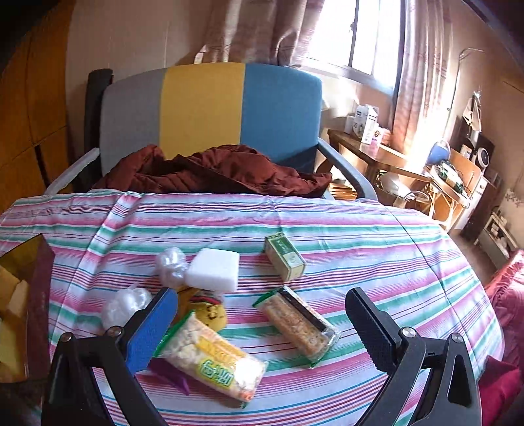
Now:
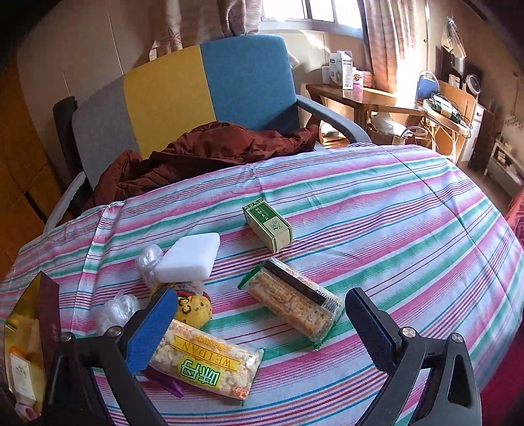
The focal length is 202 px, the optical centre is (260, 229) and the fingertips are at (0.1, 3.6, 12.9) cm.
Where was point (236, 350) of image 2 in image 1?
[249, 358]
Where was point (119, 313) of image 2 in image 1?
[132, 304]
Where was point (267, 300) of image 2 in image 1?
[277, 320]
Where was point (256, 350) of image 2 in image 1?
[262, 361]
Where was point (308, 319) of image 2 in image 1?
[310, 341]
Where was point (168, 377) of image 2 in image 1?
[181, 374]
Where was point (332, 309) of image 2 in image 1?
[330, 336]
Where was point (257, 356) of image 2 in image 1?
[264, 366]
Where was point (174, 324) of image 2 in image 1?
[201, 326]
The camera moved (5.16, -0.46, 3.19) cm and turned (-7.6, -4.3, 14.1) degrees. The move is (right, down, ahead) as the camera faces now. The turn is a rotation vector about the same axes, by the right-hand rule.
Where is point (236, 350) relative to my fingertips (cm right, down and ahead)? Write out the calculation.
Same point in image 1: (249, 358)
Lens distortion: too large to triangulate
Estimated depth ≈ 15.2 cm
Right of the camera ≈ -2.1 cm
Down from the camera ≈ 10.5 cm
Offset = (right, down, depth) - fingertips = (-2.1, 10.5, 15.2) - (0.1, 3.6, 12.9) = (-2.2, 6.9, 2.3) cm
Between the fingers? no
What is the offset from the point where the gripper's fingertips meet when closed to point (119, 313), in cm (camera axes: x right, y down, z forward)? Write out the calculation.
Same point in image 1: (132, 304)
Lens distortion: too large to triangulate
Estimated depth ≈ 17.2 cm
Right of the camera ≈ -16.1 cm
Down from the camera ≈ 9.5 cm
Offset = (right, down, depth) - fingertips = (-16.1, 9.5, 17.2) - (0.1, 3.6, 12.9) = (-16.2, 5.9, 4.3) cm
Between the fingers? no
